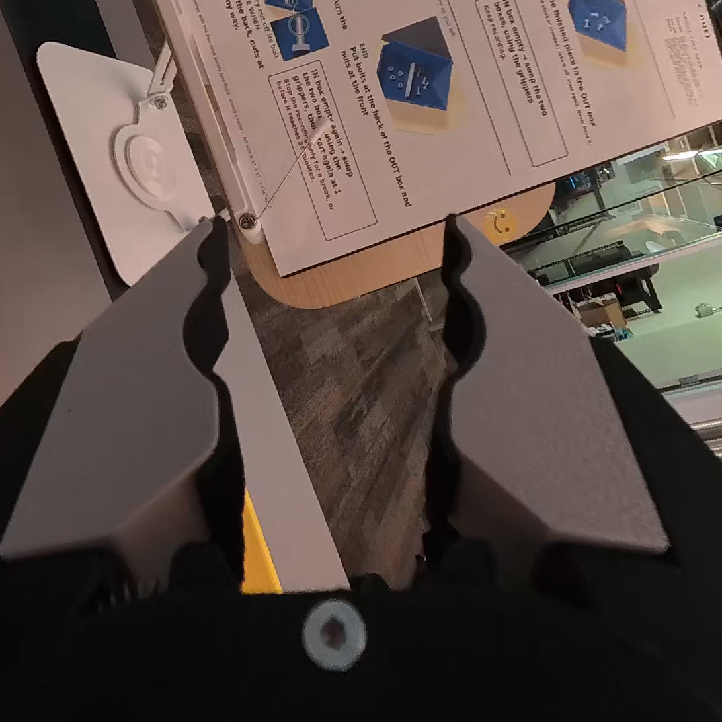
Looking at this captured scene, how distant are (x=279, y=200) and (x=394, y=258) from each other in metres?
0.094

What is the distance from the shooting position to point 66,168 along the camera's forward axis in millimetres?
394

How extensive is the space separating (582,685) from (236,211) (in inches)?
13.56

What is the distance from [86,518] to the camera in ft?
0.222

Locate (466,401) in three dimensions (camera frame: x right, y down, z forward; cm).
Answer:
(1.6, 0.5, 8.3)

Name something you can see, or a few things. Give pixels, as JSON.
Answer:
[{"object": "wooden board", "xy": [486, 240]}]

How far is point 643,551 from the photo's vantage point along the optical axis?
0.067 meters

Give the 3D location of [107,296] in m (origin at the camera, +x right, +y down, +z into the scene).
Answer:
(-0.201, -0.056, 0.410)

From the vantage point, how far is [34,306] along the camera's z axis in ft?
1.151

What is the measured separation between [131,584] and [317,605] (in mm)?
27

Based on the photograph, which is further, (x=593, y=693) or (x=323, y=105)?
(x=323, y=105)

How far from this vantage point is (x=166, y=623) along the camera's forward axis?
5.6 cm

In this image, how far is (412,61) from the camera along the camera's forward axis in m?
0.350

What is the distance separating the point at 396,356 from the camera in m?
3.241

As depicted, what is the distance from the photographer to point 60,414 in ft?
0.259

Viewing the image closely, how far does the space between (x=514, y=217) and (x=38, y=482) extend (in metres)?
0.368
